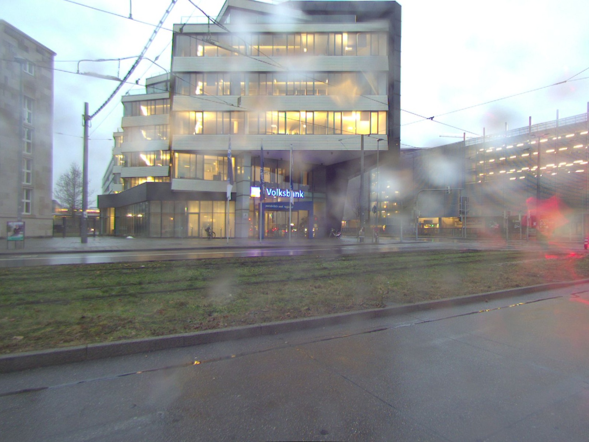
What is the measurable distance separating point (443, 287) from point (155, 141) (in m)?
53.4

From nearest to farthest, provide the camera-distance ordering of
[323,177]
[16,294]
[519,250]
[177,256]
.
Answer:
[16,294] < [177,256] < [519,250] < [323,177]

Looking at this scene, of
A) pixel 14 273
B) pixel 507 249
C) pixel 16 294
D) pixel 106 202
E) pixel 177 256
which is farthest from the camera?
pixel 106 202

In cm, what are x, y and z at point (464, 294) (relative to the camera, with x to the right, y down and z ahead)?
(362, 151, 762)

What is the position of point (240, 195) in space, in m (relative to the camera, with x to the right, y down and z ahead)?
(-5.36, -2.42, 36.18)

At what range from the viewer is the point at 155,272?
33.3 ft

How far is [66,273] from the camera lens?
393 inches

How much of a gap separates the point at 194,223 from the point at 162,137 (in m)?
21.1

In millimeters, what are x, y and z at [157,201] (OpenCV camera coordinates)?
(-14468, -1983, 38682)

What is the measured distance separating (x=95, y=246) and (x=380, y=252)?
13.8 meters

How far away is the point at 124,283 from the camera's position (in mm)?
8192

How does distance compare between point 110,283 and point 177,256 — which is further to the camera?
point 177,256

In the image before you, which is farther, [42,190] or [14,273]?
[42,190]

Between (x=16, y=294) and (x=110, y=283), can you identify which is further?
(x=110, y=283)

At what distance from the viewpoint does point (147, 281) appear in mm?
8479

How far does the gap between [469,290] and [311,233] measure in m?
31.7

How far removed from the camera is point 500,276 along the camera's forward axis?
9.46 m

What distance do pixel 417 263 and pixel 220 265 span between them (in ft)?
22.4

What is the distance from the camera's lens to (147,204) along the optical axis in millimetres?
38314

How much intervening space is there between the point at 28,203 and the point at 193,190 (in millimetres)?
13712

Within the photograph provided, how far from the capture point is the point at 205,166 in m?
36.8

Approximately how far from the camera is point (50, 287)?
7.50 metres

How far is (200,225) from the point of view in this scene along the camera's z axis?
114 ft
